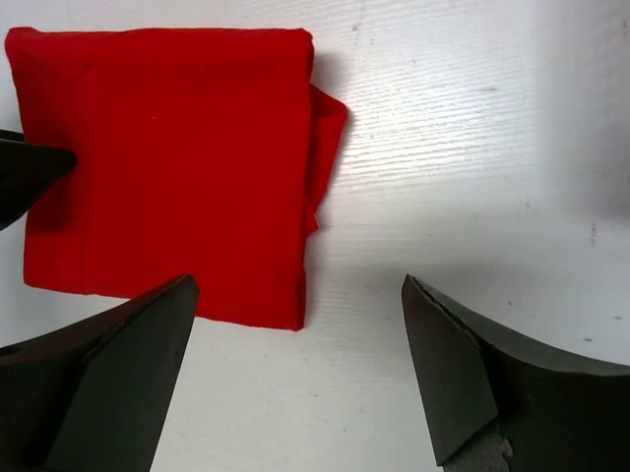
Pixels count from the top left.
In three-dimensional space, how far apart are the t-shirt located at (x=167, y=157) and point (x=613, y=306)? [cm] 32 cm
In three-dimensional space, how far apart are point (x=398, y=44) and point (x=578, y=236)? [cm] 17 cm
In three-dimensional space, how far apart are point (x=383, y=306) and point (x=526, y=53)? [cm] 19 cm
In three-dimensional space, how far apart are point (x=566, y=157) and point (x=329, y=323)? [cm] 19 cm
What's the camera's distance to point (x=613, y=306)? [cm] 24 cm
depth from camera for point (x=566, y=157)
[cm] 23 cm
